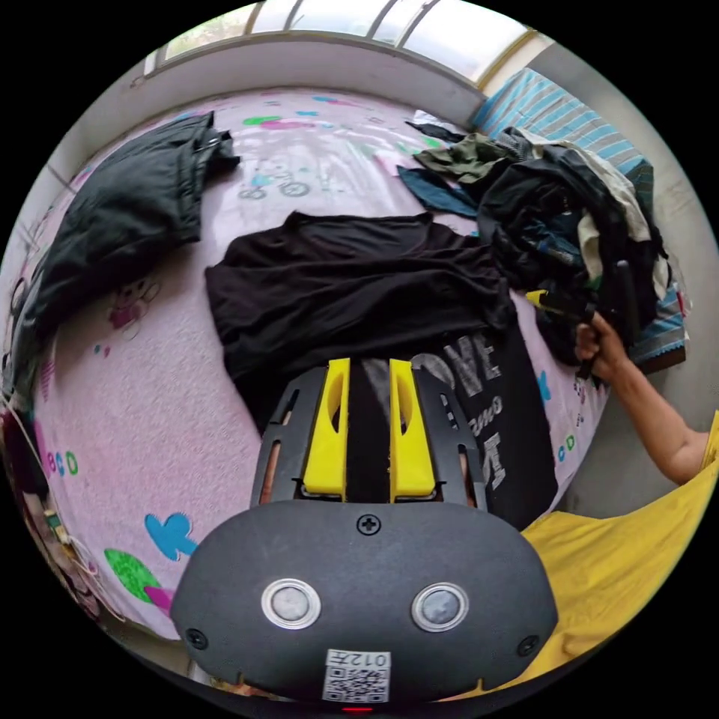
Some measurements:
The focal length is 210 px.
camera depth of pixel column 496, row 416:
32.4 centimetres.
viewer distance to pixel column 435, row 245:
37.2 centimetres.
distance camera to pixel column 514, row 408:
34.5 centimetres.
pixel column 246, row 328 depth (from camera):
23.8 centimetres.
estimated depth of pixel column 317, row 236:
30.9 centimetres.
